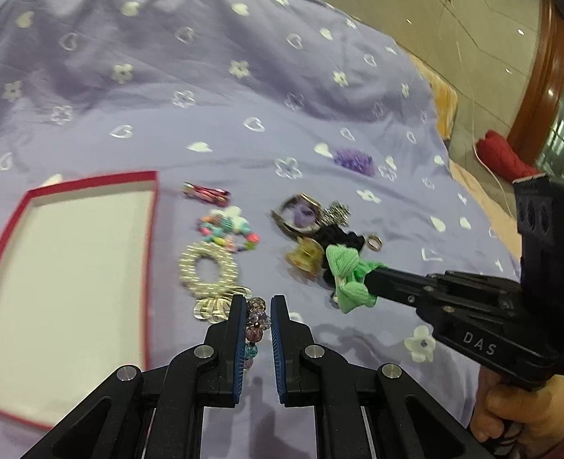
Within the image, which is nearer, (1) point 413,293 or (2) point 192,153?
(1) point 413,293

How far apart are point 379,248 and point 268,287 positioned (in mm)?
166

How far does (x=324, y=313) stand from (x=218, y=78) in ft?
1.577

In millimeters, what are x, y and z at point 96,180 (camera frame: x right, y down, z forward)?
(-235, -66, 257)

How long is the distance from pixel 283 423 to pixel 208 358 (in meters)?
0.121

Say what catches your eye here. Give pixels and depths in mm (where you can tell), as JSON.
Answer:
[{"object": "small red hair clip", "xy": [207, 193], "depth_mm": 295}, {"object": "shallow red-rimmed box", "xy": [63, 289], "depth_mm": 172}, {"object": "pearly ring-shaped bracelet", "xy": [209, 272]}, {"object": "lilac bedspread", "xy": [227, 104], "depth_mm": 458}]

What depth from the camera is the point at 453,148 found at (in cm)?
108.2

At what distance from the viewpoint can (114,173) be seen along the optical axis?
0.293m

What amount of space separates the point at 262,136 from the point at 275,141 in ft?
0.084

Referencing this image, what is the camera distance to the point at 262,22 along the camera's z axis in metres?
0.421

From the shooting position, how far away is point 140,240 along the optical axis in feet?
0.774

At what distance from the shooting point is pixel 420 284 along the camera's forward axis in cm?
14.5

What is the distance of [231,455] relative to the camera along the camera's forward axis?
0.111m

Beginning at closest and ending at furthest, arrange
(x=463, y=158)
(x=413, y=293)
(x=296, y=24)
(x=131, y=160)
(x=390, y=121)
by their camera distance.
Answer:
(x=413, y=293) < (x=131, y=160) < (x=296, y=24) < (x=390, y=121) < (x=463, y=158)

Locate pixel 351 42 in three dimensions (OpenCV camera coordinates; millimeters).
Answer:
(208, -517, 545)

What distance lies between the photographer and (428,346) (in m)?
0.207

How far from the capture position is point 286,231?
0.977 ft

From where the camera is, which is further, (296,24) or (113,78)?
(296,24)
